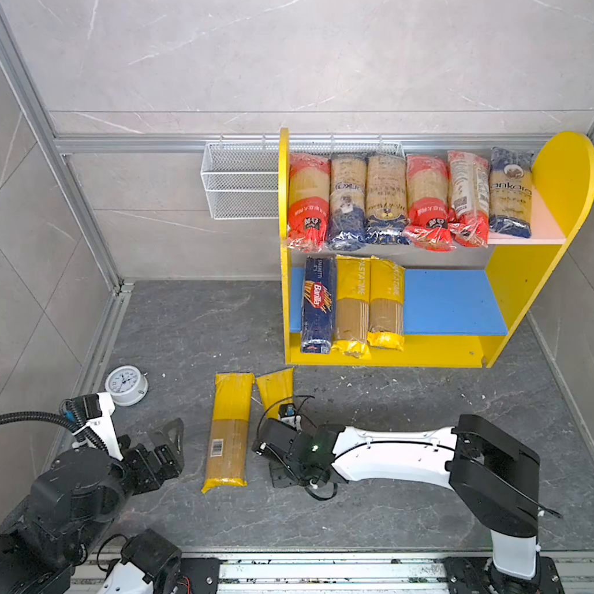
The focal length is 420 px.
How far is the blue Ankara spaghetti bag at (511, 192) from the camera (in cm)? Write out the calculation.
Edge pixels: (489, 192), (533, 192)
True size ~ 7.9 cm
Size in pixels = 533 - 489 = 44 px
Depth = focal length * true size / size in pixels = 420 * 7.9 / 44 = 75.4 cm
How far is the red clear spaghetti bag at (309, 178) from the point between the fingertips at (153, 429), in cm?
51.7
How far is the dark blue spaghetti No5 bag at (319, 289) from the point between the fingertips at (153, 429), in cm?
48.2
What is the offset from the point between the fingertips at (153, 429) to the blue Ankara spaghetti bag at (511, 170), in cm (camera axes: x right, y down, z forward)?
63.3, -45.5, 19.1
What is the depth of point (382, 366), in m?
1.042
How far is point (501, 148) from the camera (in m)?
0.883
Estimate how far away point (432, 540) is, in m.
0.799
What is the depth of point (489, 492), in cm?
45.8
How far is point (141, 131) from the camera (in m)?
0.925
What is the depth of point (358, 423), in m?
0.954
